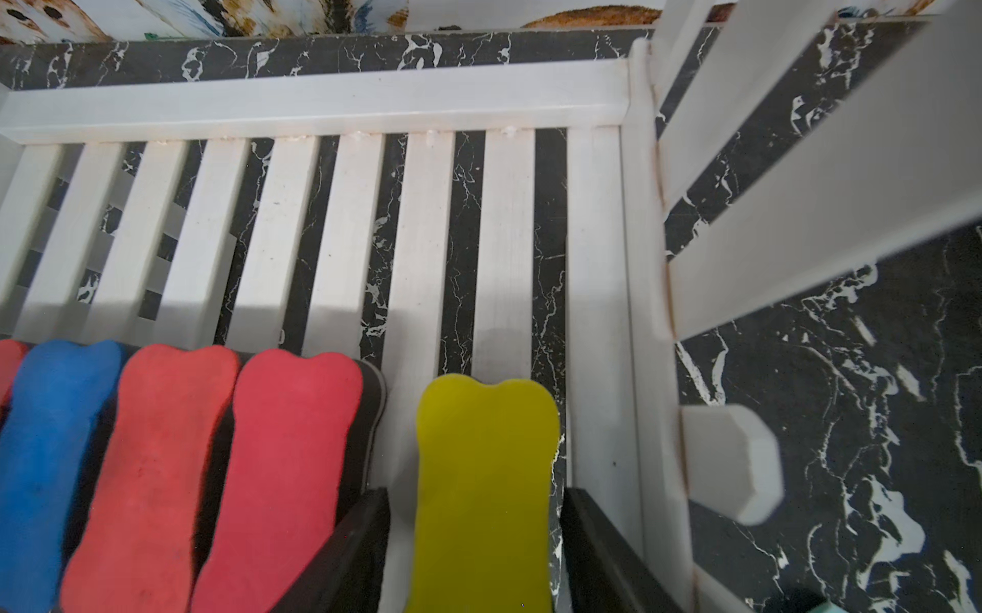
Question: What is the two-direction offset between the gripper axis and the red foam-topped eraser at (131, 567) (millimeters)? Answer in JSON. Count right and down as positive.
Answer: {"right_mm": -89, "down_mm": 6}

